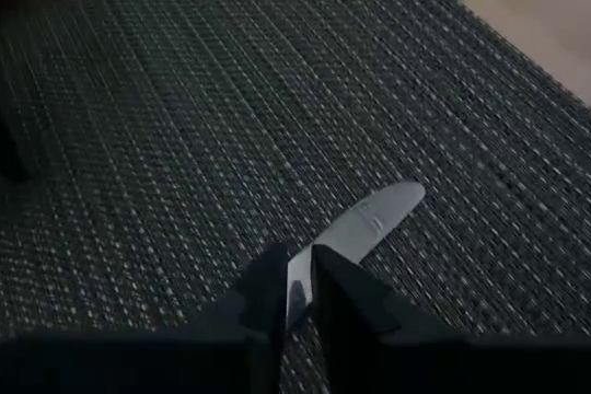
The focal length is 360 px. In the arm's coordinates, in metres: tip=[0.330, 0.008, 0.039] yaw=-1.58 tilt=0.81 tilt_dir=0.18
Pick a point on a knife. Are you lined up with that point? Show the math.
Knife: pixel (366, 222)
Where the gripper would land, going straight down: (308, 284)
Gap right in the image ≈ 0.026 m
Gap up in the image ≈ 0.025 m
Image right, in the arm's axes = (cos(yaw), sin(yaw)) = (cos(-1.58), sin(-1.58)) = (-0.009, -1.000)
Image up, in the arm's axes = (-sin(yaw), cos(yaw)) = (1.000, -0.009)
Move = gap right × image right + gap up × image up = 0.026 × (-0.009, -1.000) + 0.025 × (1.000, -0.009) = (0.025, -0.026) m
Goal = tip + move = (0.330, 0.008) + (0.025, -0.026) = (0.355, -0.018) m
Distance to move = √(0.025² + (-0.026)²) = 0.036 m
Lined up (within 0.02 m)? 0.036 ≥ 0.02, so no
